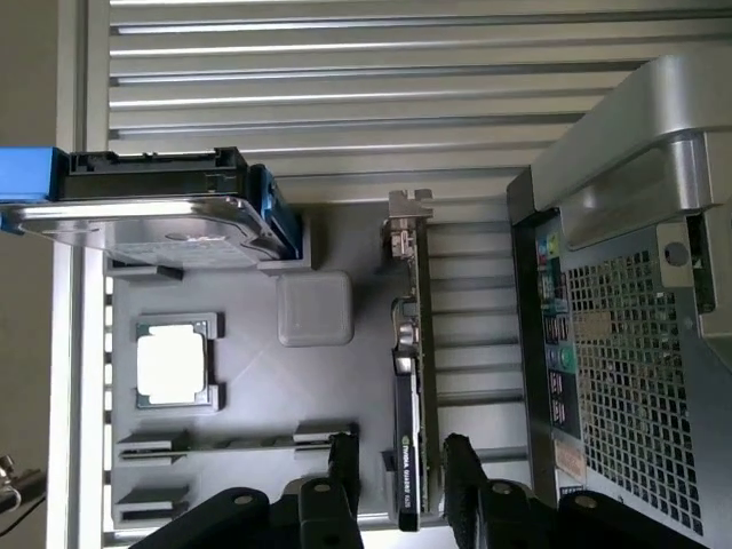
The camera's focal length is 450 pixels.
- the gpu at pixel (x=411, y=366) camera distance (millimetres): 234
- the silver drive at pixel (x=150, y=221) depth (millimetres): 176
- depth margin the surface at (x=368, y=240) over the surface at (x=570, y=440) (millimetres): 48
